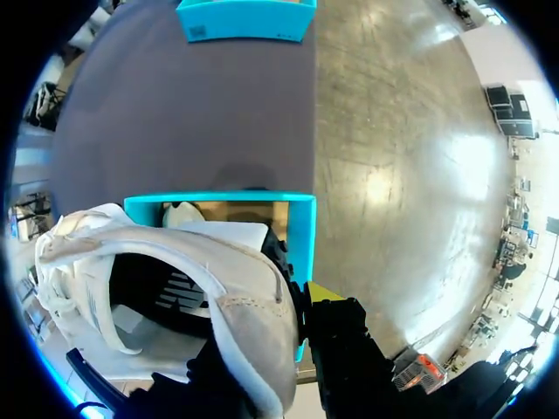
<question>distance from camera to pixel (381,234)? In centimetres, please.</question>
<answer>I'd say 144.2 cm.</answer>
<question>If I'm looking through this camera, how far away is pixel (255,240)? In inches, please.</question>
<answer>Roughly 4.6 in.</answer>
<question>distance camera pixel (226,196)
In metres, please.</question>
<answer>It's about 0.234 m away.</answer>
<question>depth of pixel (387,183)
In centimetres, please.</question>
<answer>Close to 136.0 cm.</answer>
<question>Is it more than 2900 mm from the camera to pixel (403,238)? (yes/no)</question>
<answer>No.</answer>
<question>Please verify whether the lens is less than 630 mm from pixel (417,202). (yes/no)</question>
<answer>No.</answer>
